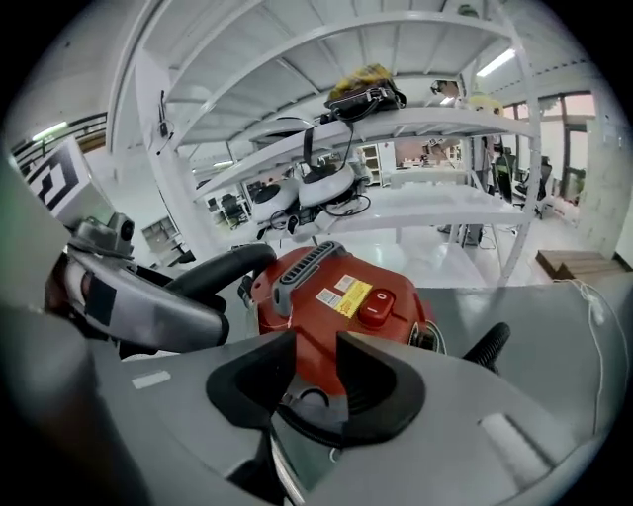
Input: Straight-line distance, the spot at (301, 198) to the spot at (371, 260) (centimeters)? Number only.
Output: 68.3
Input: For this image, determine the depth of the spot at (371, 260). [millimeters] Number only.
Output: 1070
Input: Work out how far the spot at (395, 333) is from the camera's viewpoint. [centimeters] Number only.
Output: 13.9
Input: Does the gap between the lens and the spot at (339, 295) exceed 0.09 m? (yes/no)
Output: yes
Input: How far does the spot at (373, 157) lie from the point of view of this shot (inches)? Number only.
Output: 159.4
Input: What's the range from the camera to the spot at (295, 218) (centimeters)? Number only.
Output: 76.4
